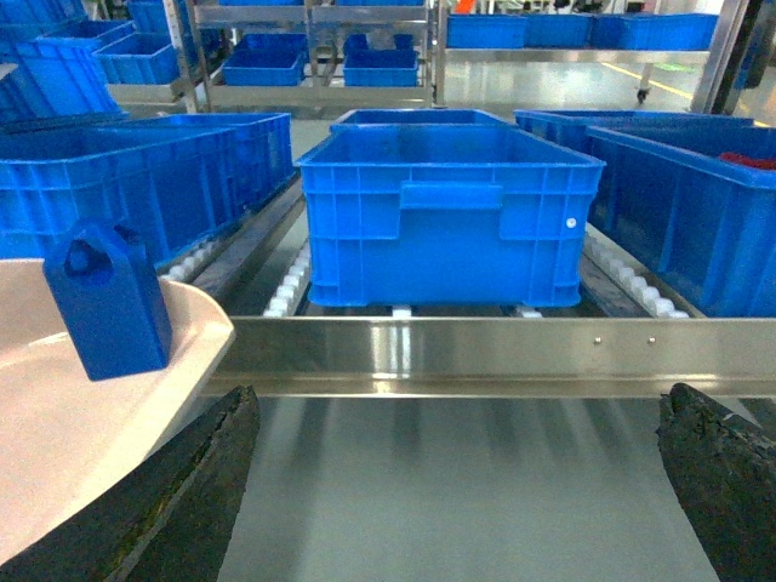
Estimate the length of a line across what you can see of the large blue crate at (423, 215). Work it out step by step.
True span ≈ 29.5 cm
Opposite edges: (308, 215), (586, 215)
Span in pixels = 586 - 308 = 278 px
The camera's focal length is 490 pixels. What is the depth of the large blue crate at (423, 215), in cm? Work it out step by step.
Distance = focal length · true span / span in pixels = 490 · 29.5 / 278 = 52.0 cm
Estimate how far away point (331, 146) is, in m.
0.699
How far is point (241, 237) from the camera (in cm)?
79.5
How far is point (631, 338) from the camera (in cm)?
47.9
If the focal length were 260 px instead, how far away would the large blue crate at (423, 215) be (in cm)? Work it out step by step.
Distance = focal length · true span / span in pixels = 260 · 29.5 / 278 = 27.6 cm
